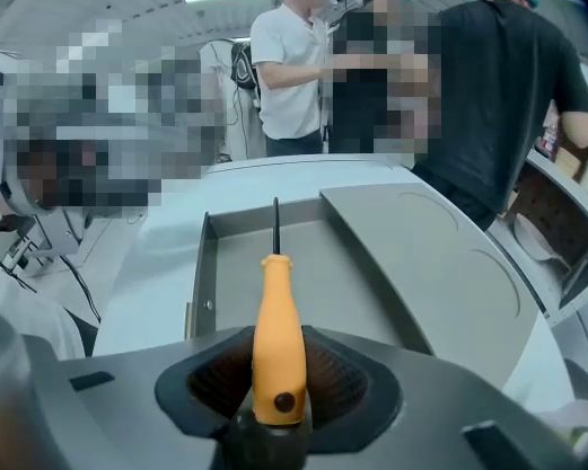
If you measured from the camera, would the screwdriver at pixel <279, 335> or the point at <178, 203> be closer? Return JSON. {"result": "screwdriver at pixel <279, 335>"}
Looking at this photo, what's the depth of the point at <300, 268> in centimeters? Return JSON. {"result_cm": 16.9}
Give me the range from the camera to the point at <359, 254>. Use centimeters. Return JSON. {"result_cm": 18.1}
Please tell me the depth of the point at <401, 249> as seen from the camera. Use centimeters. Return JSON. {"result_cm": 13.1}
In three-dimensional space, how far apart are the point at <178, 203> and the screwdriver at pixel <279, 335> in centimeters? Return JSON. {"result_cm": 29.6}
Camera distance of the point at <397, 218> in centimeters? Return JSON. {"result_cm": 16.3}
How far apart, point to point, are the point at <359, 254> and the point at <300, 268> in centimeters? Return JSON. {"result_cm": 6.7}
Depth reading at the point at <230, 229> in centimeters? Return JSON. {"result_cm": 19.2}
